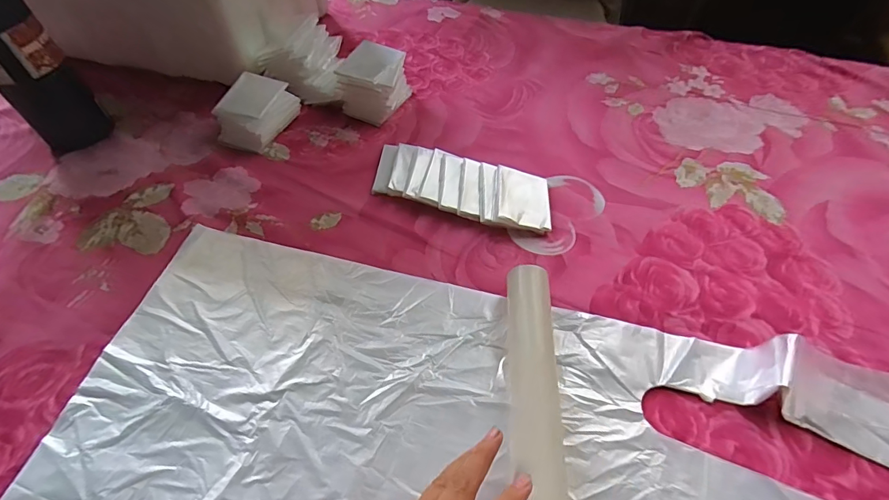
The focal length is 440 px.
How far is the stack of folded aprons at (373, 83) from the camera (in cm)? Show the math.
Edge pixels: (373, 42), (373, 125)
Physical size ~ 11.5 cm
Apparent size = 125 - 42 = 83 px
Distance = focal length * physical size / apparent size = 440 * 11.5 / 83 = 61.0 cm
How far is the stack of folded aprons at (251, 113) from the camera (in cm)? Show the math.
Edge pixels: (283, 81), (223, 144)
Physical size ~ 11.4 cm
Apparent size = sqrt((283 - 223)**2 + (144 - 81)**2) = 87 px
Distance = focal length * physical size / apparent size = 440 * 11.4 / 87 = 57.7 cm
